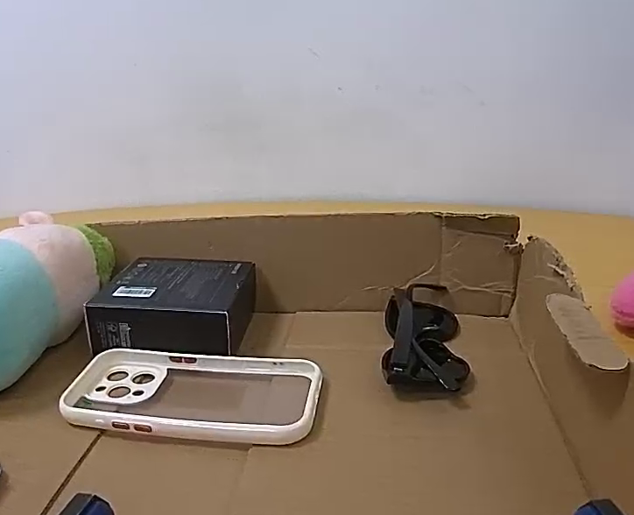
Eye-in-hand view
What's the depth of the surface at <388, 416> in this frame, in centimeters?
It's roughly 28.1cm from the lens.
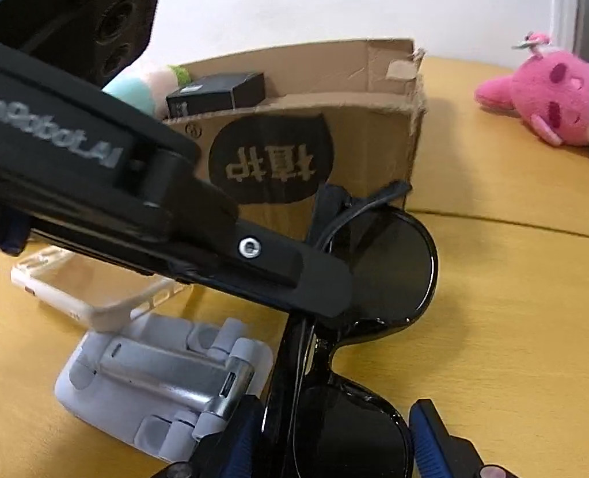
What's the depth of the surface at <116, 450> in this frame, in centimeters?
It's roughly 12.1cm from the lens.
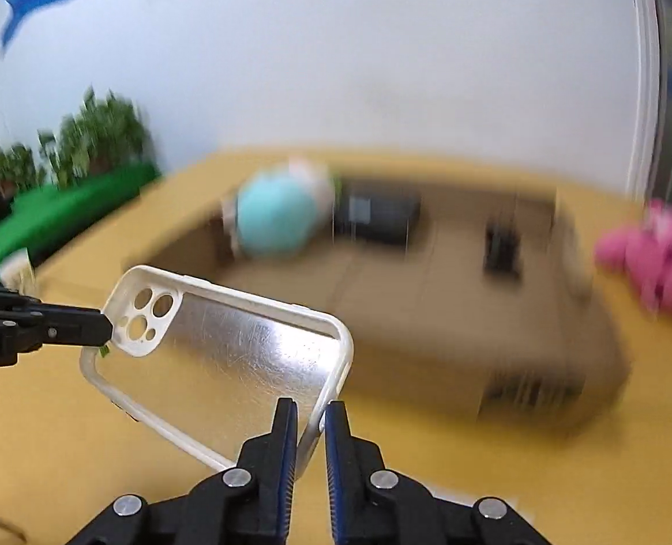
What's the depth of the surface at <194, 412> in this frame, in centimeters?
It's roughly 14.6cm from the lens.
